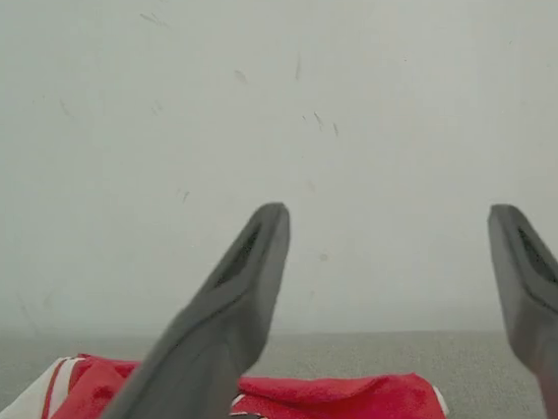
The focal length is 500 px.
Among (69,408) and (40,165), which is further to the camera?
(40,165)

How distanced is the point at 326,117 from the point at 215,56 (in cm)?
13.7

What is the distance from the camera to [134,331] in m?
0.71

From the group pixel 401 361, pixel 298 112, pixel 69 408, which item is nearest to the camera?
pixel 69 408

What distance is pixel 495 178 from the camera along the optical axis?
53.2 cm

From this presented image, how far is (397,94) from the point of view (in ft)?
1.73

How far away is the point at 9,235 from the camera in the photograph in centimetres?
70.0

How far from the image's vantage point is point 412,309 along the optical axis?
611 mm

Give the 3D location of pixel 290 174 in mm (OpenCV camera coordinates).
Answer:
(13, -40, 589)

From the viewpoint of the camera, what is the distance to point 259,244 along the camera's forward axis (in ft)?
0.33

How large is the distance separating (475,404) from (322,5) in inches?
15.95

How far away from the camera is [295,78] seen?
21.64 inches

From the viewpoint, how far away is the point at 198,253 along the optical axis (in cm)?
65.0

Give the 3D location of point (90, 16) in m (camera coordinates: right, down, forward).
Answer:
(-0.203, -0.211, 0.580)

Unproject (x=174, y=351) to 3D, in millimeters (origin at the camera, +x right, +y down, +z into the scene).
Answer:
(-15, 21, 83)

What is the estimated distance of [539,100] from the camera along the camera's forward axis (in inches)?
19.33

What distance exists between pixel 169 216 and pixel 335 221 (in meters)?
0.20

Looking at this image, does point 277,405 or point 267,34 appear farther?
point 267,34

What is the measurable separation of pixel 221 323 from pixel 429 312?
564mm

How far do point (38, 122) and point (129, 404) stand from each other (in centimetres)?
62.9

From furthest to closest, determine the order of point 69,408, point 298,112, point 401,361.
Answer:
1. point 298,112
2. point 401,361
3. point 69,408

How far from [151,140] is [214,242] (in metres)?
0.14
